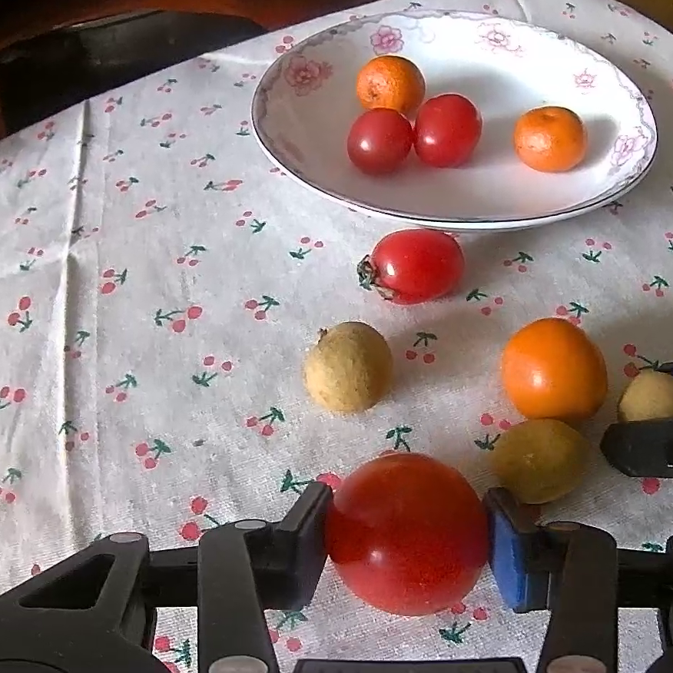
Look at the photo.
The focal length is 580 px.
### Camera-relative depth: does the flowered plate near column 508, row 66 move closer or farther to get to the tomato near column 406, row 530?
closer

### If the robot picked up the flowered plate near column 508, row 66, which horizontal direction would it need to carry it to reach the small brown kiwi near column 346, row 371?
left

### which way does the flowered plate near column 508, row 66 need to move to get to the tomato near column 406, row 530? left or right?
left

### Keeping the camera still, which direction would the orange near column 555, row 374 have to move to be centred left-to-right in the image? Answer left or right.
left

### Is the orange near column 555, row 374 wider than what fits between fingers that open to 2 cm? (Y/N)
Y

